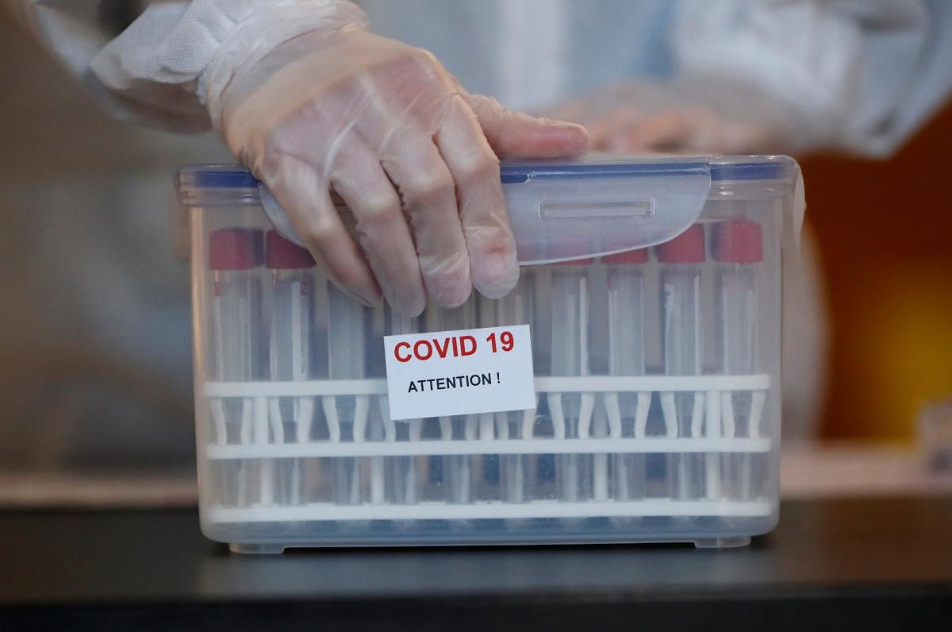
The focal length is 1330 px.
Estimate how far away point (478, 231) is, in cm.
50.1
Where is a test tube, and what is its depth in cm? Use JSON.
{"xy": [739, 332], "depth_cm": 51.0}
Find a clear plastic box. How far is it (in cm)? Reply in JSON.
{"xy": [600, 366], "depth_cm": 51.1}
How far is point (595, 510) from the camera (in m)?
0.51
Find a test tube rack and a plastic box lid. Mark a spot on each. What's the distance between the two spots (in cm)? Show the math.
Test tube rack: pixel (518, 445), depth ~ 50.9 cm
Plastic box lid: pixel (562, 198), depth ~ 50.3 cm
Difference in the image plane ~ 9.5 cm
Depth difference = 50.9 - 50.3 = 0.6 cm
Distance = sqrt(difference in the image plane**2 + depth difference**2) = sqrt(9.5**2 + 0.6**2) = 9.5 cm
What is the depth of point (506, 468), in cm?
51.5
